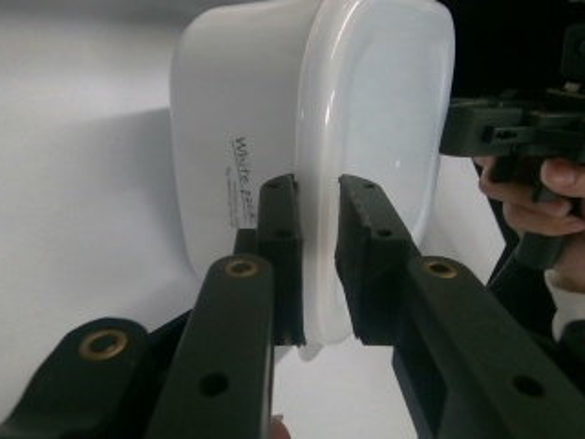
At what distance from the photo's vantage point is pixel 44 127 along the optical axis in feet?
0.431

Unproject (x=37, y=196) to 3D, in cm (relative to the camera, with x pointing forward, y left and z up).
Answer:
(12.4, 8.1, 0.7)

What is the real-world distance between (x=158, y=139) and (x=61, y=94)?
0.124 ft

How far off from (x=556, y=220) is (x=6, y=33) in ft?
1.005

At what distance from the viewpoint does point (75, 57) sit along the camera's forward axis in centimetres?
14.6

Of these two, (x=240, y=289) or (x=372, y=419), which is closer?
(x=240, y=289)

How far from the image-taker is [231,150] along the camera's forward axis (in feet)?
0.467

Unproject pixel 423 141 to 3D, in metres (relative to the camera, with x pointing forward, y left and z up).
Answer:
(0.193, -0.064, 0.038)

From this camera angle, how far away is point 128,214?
0.146 metres

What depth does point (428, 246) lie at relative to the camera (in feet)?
1.138

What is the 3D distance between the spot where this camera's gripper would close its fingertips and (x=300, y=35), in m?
0.049

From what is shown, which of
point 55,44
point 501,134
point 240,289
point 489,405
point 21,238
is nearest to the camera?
point 489,405

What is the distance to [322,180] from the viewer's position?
0.115 m

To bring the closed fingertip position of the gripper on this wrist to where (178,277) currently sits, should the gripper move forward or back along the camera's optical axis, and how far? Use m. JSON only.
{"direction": "forward", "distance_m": 0.047}

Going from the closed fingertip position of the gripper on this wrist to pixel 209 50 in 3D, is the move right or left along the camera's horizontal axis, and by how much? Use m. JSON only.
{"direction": "left", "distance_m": 0.034}

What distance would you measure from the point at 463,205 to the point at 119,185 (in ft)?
1.298

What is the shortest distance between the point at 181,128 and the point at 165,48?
48mm

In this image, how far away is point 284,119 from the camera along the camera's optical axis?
0.122 metres

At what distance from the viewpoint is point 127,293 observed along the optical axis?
0.138 metres

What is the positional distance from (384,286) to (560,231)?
242mm

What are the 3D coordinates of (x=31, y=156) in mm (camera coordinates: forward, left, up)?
(126, 84, 20)

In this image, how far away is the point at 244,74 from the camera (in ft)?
0.422

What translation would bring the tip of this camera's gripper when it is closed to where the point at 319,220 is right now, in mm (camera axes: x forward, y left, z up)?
(10, -4, -5)

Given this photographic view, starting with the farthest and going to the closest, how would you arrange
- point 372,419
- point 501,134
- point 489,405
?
point 372,419 > point 501,134 > point 489,405

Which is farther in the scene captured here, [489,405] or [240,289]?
[240,289]

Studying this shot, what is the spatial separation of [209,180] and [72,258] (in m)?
0.056

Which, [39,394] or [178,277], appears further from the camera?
[178,277]
